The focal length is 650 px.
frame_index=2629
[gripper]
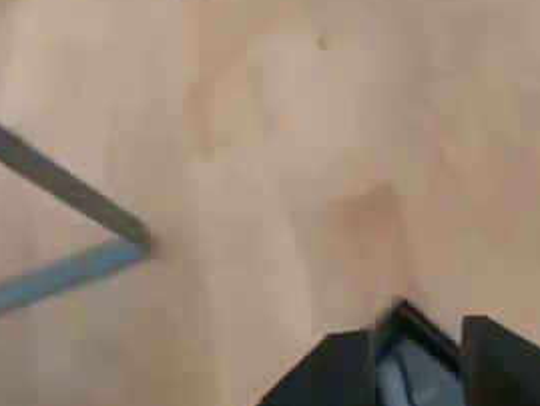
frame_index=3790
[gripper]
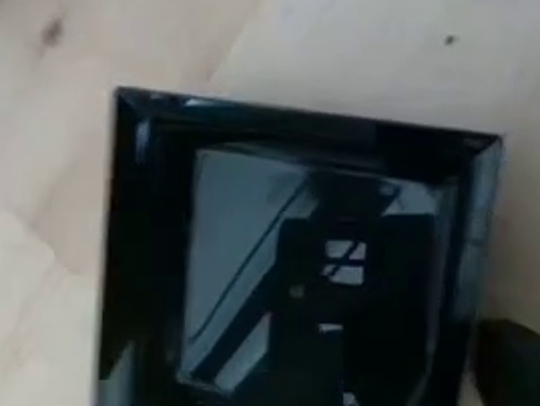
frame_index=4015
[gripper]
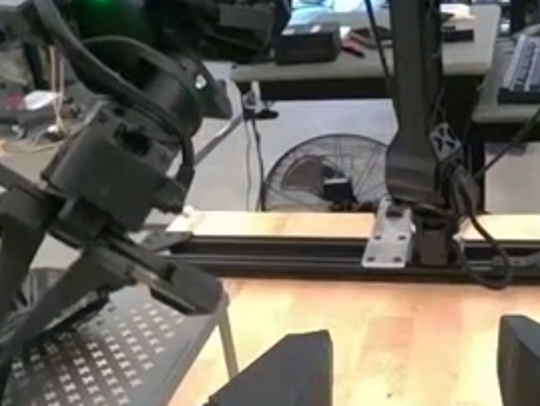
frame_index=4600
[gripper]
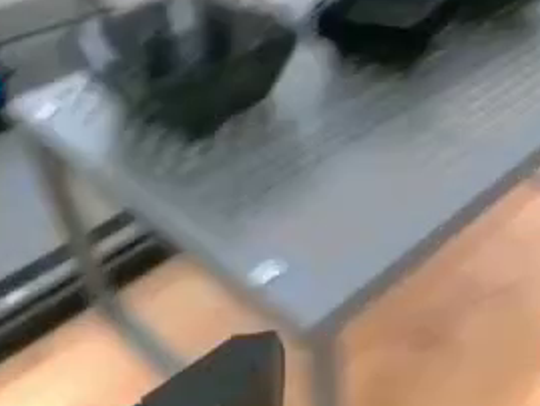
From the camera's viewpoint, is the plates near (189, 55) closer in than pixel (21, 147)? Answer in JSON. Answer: {"value": true}
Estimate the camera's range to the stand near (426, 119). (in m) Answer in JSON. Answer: {"value_m": 0.284}
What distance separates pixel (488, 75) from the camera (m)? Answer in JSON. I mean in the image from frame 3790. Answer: {"value_m": 0.091}
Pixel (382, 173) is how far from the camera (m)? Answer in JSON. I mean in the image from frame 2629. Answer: {"value_m": 0.284}
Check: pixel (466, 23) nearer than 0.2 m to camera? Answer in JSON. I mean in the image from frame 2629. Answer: {"value": false}
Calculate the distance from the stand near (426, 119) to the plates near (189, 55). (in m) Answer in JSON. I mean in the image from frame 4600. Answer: {"value_m": 0.111}
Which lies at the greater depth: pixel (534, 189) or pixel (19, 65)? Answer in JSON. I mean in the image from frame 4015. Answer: {"value": "pixel (19, 65)"}
